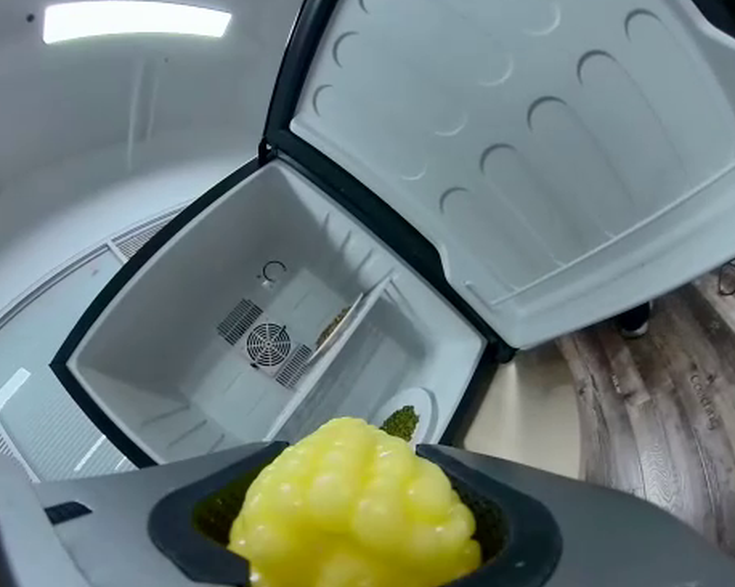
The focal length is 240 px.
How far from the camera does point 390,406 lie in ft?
1.28

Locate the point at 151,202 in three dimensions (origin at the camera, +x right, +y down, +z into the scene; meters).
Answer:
(-1.732, -0.810, 1.538)

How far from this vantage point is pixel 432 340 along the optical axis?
425mm

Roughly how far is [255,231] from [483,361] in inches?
16.96

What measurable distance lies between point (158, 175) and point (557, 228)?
263.2 centimetres

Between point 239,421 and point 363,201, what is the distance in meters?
0.41

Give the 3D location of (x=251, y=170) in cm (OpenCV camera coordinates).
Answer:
(-15.5, -17.2, 30.0)

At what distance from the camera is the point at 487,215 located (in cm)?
23.6

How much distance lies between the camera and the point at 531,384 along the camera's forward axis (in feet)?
0.92

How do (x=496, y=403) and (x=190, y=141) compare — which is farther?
(x=190, y=141)

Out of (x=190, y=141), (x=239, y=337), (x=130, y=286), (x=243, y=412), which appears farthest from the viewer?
(x=190, y=141)

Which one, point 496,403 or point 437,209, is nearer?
point 437,209

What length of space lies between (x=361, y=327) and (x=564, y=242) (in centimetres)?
38.1

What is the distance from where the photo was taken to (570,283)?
0.21 metres

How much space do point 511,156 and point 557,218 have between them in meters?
0.07

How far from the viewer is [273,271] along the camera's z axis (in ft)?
1.56

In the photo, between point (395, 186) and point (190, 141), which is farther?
point (190, 141)

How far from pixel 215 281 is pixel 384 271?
293 millimetres

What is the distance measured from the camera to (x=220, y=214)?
0.28 m

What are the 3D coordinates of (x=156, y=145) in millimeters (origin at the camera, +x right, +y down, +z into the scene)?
(-1935, -1493, 1682)

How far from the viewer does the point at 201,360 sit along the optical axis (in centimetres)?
37.5

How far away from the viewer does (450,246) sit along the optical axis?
0.27 m

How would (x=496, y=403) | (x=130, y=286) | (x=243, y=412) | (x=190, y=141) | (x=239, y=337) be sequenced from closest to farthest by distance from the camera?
1. (x=130, y=286)
2. (x=496, y=403)
3. (x=243, y=412)
4. (x=239, y=337)
5. (x=190, y=141)
